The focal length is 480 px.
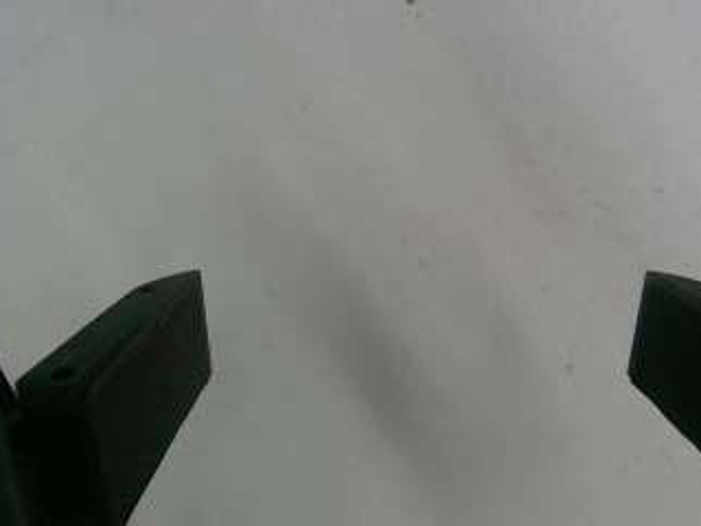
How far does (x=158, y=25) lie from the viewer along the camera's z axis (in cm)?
16.8

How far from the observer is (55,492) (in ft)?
0.202

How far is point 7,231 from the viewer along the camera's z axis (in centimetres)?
17.2

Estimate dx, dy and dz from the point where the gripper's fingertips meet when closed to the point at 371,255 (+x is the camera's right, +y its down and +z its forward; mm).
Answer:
(-7, -9, 47)

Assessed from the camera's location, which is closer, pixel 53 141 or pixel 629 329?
pixel 629 329

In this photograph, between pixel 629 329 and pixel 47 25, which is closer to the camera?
pixel 629 329

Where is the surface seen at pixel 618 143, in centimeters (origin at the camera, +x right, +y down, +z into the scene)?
(8.8, -3.9, 15.2)

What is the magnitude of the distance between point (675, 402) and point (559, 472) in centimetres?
8.4

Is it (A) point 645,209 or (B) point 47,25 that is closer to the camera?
(A) point 645,209

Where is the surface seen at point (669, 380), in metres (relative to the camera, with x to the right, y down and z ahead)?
(0.057, 0.021, 0.081)

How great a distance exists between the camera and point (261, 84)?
0.164 meters

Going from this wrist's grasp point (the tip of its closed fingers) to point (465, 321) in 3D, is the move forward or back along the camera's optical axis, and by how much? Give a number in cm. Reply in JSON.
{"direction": "forward", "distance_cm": 4.3}

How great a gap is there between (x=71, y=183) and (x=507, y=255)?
15.2cm

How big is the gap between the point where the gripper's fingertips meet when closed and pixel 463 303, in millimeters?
50

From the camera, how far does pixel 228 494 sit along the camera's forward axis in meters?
0.161

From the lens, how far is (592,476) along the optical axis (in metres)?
0.149

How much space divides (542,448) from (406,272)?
0.072 m

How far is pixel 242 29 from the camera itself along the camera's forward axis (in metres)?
0.165

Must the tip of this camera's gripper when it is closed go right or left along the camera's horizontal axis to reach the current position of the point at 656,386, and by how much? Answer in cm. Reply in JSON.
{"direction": "right", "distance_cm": 4.2}

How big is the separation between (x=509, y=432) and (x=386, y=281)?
64 mm

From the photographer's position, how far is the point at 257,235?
16.3cm

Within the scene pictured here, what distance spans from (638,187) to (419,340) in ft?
0.287

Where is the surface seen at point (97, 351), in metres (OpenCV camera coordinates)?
(-0.034, 0.012, 0.065)

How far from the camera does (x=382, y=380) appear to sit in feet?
0.516

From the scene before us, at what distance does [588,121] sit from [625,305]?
0.202ft
